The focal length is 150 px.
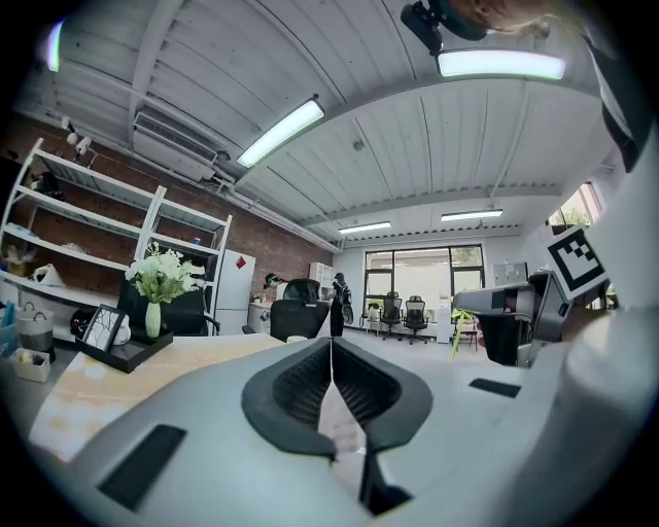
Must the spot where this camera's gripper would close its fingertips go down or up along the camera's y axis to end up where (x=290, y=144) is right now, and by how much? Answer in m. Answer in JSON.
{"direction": "up", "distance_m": 1.436}

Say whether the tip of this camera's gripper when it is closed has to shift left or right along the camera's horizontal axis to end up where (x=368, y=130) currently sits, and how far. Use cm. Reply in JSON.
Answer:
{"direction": "right", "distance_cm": 44.1}

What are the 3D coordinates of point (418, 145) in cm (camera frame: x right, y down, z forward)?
(111.1, -145.8, 149.9)

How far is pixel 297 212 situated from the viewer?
3504 mm

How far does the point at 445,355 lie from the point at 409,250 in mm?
3018

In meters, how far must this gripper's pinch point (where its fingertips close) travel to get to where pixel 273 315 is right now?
0.972

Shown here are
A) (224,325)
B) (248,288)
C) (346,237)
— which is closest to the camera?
(224,325)

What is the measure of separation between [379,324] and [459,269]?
2706 mm

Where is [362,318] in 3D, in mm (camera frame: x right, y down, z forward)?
(1031, 1700, 4510)

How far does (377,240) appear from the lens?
461.4 cm

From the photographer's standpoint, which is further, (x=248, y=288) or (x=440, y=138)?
(x=248, y=288)

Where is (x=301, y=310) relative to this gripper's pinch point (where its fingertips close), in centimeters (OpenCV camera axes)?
(-20.5, 28.5, 95.6)

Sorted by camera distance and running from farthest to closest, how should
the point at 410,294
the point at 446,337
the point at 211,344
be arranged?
1. the point at 410,294
2. the point at 446,337
3. the point at 211,344

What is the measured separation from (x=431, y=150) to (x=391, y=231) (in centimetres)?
266.7

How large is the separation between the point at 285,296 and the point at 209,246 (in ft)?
6.615

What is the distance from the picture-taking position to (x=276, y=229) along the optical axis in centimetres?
340.4

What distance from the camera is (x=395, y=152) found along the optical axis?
66.43 inches

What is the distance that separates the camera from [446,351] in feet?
7.870

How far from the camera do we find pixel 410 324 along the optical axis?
3357 millimetres

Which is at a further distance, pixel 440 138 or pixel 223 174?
pixel 223 174

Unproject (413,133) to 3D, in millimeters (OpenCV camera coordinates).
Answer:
(973, -1498, 1351)

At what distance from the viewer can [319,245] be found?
466.7cm

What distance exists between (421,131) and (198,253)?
3339 millimetres

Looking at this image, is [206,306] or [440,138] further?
[206,306]

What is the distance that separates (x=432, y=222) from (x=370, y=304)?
289.6 centimetres

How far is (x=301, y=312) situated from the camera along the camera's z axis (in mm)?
1072

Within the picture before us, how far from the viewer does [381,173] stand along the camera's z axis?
6.918 ft
